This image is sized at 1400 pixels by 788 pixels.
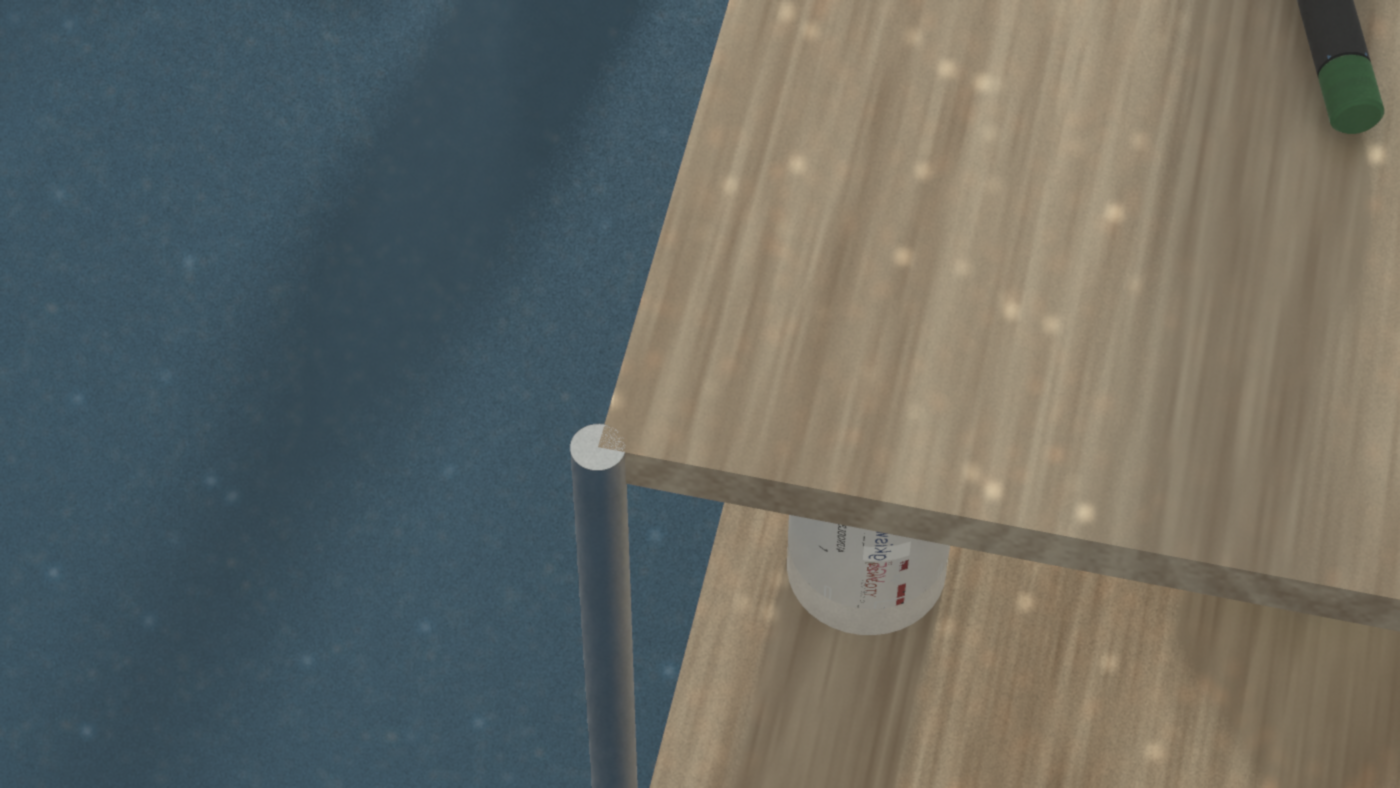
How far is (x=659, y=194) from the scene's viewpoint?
1.25 meters

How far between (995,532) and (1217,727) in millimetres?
247

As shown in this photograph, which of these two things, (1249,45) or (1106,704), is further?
(1106,704)

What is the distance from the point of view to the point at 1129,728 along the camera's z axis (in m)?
0.84

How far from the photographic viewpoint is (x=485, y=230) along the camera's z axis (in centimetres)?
123.5

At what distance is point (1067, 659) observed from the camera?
0.85 m

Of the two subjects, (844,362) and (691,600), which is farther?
(691,600)

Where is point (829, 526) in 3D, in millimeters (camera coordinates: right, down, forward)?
(36, 36, 814)

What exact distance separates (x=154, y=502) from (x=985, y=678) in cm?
43.1

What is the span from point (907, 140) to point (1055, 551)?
10.8cm

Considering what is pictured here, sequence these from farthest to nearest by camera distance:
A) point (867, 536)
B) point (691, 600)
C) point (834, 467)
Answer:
point (691, 600), point (867, 536), point (834, 467)

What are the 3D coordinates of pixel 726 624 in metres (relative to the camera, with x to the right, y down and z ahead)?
(0.008, 0.067, 0.857)

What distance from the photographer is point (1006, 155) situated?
668 mm

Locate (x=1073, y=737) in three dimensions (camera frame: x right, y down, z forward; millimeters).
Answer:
(105, 97, 836)

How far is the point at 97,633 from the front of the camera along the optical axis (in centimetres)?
112.6

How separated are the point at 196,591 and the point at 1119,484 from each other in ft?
1.94

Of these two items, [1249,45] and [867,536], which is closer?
[1249,45]

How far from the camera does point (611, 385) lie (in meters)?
1.19

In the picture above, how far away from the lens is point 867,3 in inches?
27.31

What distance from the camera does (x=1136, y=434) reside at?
62.5cm

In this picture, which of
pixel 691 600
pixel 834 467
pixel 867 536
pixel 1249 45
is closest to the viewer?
pixel 834 467

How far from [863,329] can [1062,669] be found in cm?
23.8

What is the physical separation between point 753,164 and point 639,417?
0.07m
